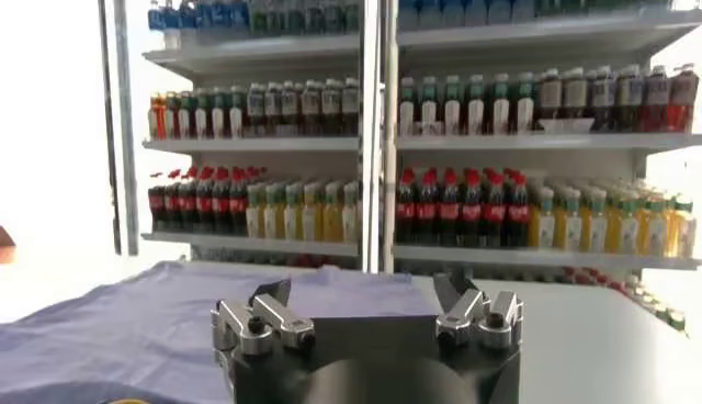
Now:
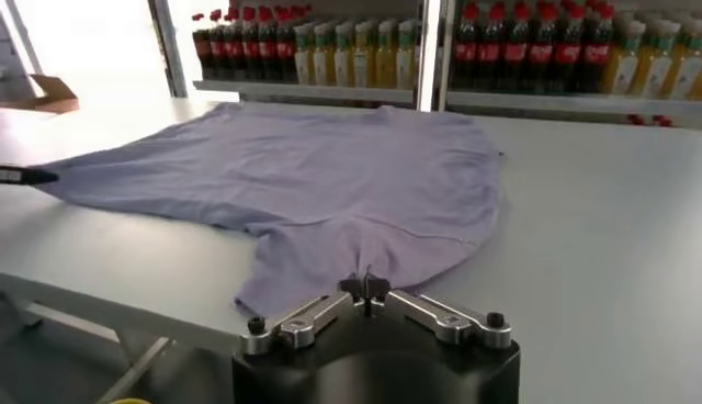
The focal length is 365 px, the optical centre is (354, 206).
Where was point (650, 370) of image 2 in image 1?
out of view
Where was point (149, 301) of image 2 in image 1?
out of view
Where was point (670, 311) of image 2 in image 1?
out of view
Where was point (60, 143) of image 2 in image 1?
out of view
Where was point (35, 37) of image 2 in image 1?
out of view
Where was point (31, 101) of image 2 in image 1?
out of view
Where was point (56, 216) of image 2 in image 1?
out of view
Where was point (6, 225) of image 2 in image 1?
out of view
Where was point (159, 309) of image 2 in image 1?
out of view
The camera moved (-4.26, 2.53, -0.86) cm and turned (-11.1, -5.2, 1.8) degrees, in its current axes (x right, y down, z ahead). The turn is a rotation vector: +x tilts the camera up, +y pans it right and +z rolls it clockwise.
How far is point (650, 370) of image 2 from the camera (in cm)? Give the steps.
Match in image 1: out of view, so can't triangulate
Depth by eye ≈ 22.9 cm
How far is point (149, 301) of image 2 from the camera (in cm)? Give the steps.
Match in image 1: out of view, so can't triangulate
Depth by eye ≈ 29.6 cm
